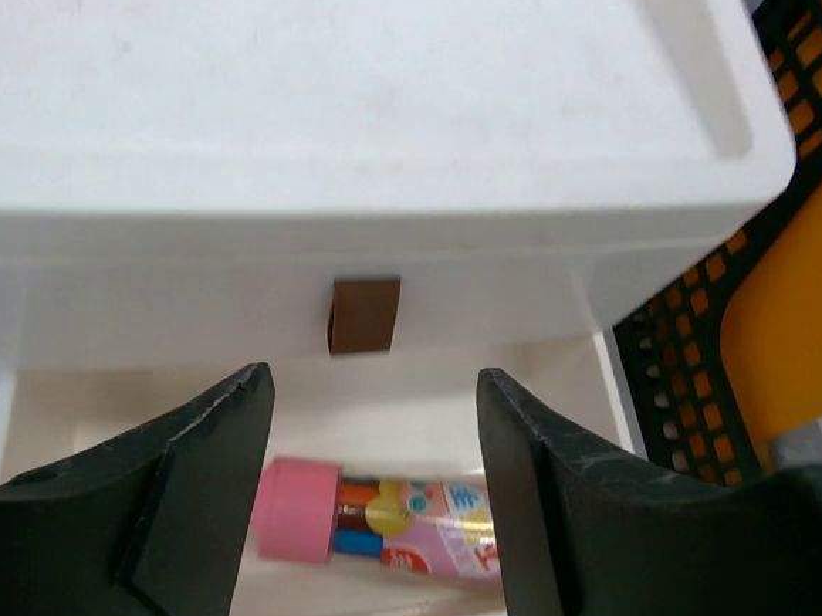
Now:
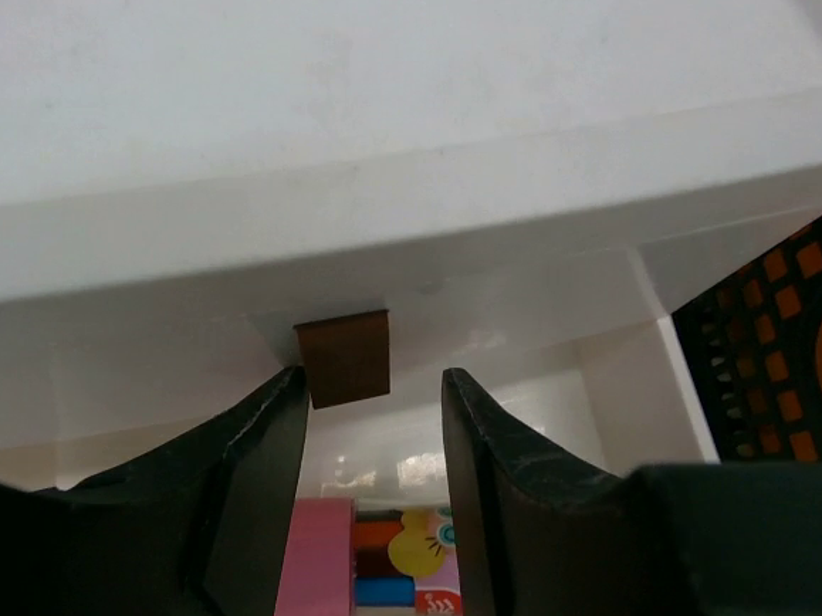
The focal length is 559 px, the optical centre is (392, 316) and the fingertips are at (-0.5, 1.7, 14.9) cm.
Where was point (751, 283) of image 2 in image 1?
[673, 288]
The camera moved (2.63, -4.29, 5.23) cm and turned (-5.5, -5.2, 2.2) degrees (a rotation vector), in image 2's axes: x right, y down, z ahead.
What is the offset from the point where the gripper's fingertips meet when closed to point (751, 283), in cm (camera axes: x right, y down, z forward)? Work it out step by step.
Same point in image 1: (673, 288)
Lens distortion: small
Corrected for the turn = (673, 288) rotated by (5.5, 5.2, -2.2) degrees = (741, 218)
Disparity in y = 218 - 283 = -65 px
Pixels from centre = 218 - 316 = -98 px
Depth = (focal length · move down - pixels from centre · move ahead) / disparity = (559 · (-4.29) - (-98) · 5.23) / (-65) = (-2398.11 - (-512.54)) / (-65) = -1885.57 / (-65) = 29.0 cm
Right of the camera ≈ 18.8 cm
Down from the camera ≈ -1.7 cm
From the fingertips = (right, down, depth) - fingertips = (18.8, -1.7, 29.0) - (-0.5, 1.7, 14.9) = (19.3, -3.4, 14.1) cm
Would closing now pinch that exact spot? no
